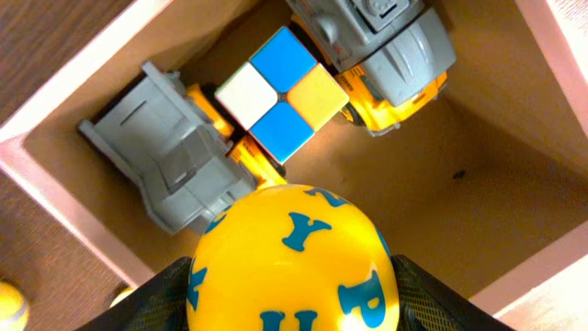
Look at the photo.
<question>What's the distance to point 419,176 from the camera position? Tell me briefly.</question>
<answer>Depth: 22.4 cm.</answer>
<question>How far off is point 66,44 from whoever took this picture? Tell me briefly.</question>
<answer>It's roughly 19.0 cm from the lens.</answer>
<question>camera to point 402,163 longer than camera to point 157,140? Return a boolean.</question>
<answer>true</answer>
<question>Which is farther from the spot the photo was taken from, point 574,149 or point 265,261? Tell me briefly.</question>
<answer>Point 574,149, it's more distant.</answer>
<question>please estimate depth for point 111,131
Tell me briefly.</question>
<answer>Close to 13.9 cm.</answer>
<question>What's the distance between point 66,44 and point 574,149? Tell me briefly.</question>
<answer>approx 29.4 cm</answer>
<question>Point 265,261 to point 419,176, how far? Tell me briefly.</question>
<answer>It comes to 18.1 cm.</answer>
